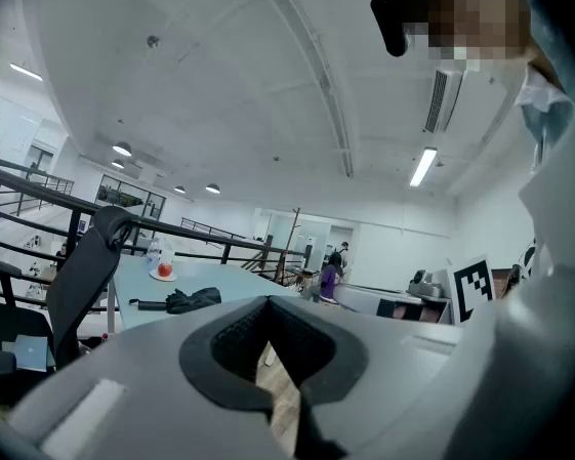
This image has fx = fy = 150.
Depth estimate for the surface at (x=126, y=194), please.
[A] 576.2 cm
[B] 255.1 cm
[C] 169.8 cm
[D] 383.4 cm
D
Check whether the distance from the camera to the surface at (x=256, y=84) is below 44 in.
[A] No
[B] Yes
A
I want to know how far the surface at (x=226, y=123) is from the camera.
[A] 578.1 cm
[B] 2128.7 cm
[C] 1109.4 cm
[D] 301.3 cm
D
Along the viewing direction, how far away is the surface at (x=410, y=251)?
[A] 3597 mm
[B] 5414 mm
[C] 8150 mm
A
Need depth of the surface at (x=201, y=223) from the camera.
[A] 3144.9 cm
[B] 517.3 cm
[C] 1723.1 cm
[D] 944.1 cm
B
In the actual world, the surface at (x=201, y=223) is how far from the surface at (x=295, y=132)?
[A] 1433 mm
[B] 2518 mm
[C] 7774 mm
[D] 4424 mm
D
